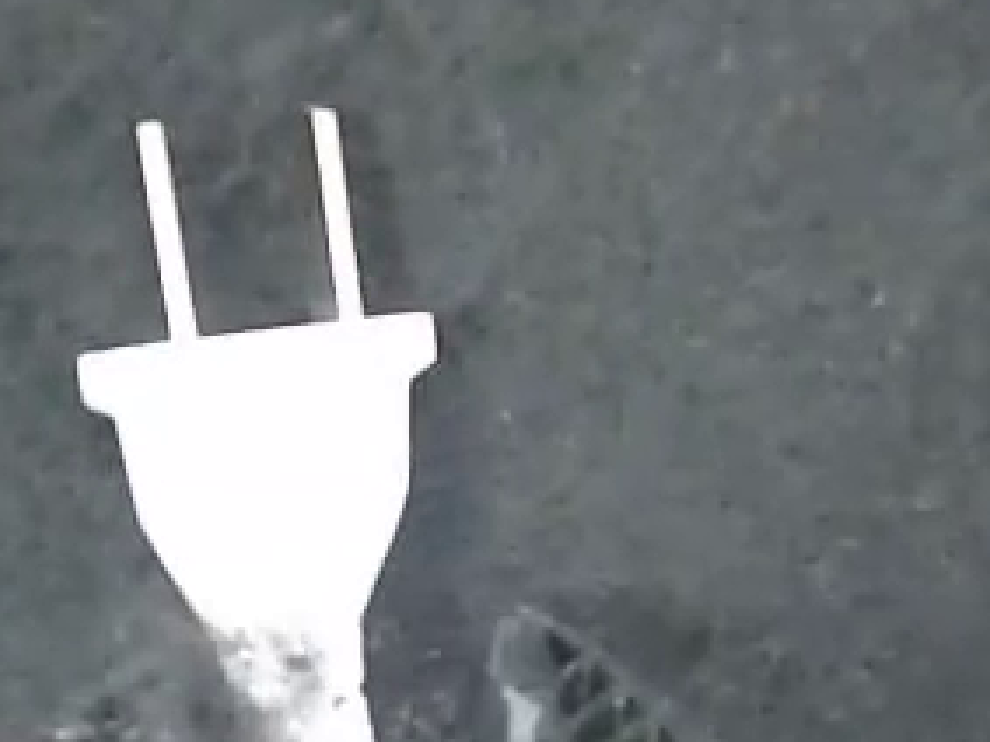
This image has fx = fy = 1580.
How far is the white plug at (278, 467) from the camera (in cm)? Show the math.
Physical size ≈ 2.1 cm
Edges: (141, 527), (410, 411)
Size in pixels = sqrt((410 - 141)^2 + (527 - 411)^2) = 293 px
Distance = focal length * physical size / size in pixels = 1580 * 2.1 / 293 = 11.3 cm
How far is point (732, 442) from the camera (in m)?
0.124
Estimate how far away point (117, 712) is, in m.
0.116
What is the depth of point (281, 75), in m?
0.113
